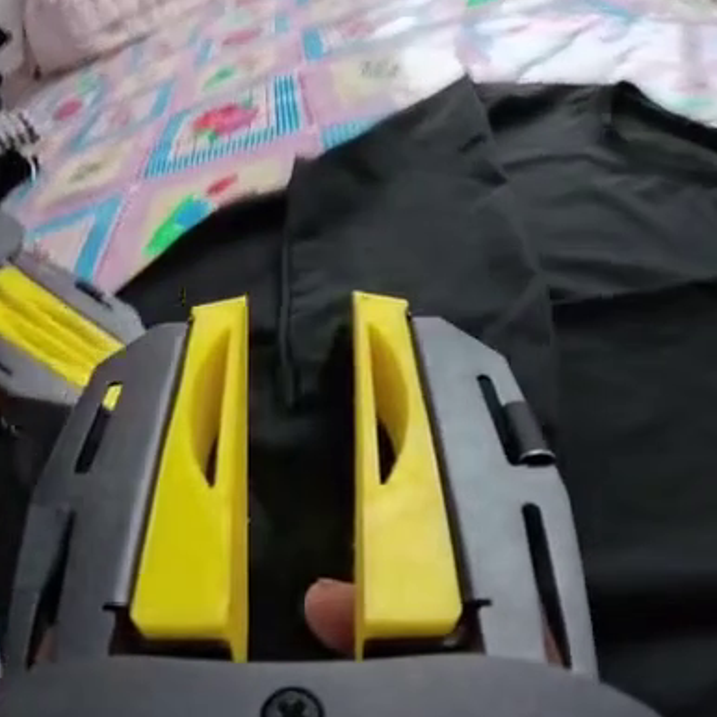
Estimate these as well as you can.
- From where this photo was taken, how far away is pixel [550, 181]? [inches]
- Pixel [550, 181] sits about 16.7in away.
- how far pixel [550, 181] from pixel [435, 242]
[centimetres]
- They're about 12.4cm apart.
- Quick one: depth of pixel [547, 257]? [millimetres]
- About 363mm.
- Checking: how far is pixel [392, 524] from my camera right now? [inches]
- Pixel [392, 524] sits about 2.9in away.
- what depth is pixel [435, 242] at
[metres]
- I'd estimate 0.405m.
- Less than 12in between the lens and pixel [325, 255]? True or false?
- False
